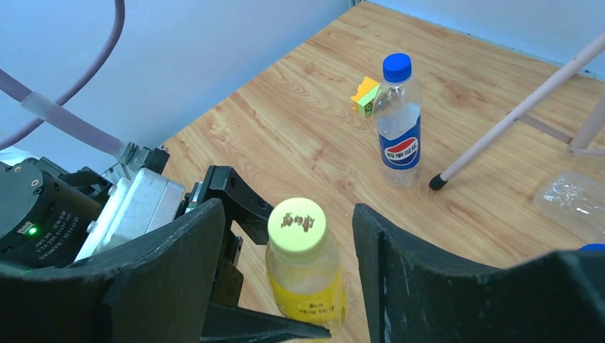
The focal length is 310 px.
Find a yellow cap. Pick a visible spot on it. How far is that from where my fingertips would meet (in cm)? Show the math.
Where the fingertips would meet: pixel (287, 207), depth ≈ 14.9 cm
Yellow cap: pixel (297, 218), depth ≈ 14.9 cm
Forward = object depth - fingertip depth = 14.9 - 14.9 = 0.0 cm
Right of the fingertips ≈ 0.5 cm
Down from the fingertips ≈ 0.5 cm
Straight-line distance = √(forward² + right² + down²) = √(0.0² + 0.5² + 0.5²) = 0.7 cm
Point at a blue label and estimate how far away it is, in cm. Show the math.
Position in the image: (399, 150)
Edge pixels: (379, 142), (419, 142)
Span in pixels = 419 - 379 = 40 px
Actual span ≈ 5.6 cm
Depth = focal length · actual span / span in pixels = 310 · 5.6 / 40 = 43.4 cm
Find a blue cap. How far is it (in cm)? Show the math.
Position in the image: (397, 62)
Edge pixels: (397, 53), (397, 82)
Span in pixels = 82 - 53 = 29 px
Actual span ≈ 3.1 cm
Depth = focal length · actual span / span in pixels = 310 · 3.1 / 29 = 33.1 cm
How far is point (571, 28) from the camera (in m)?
0.52
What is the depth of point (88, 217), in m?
0.20
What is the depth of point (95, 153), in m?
0.69
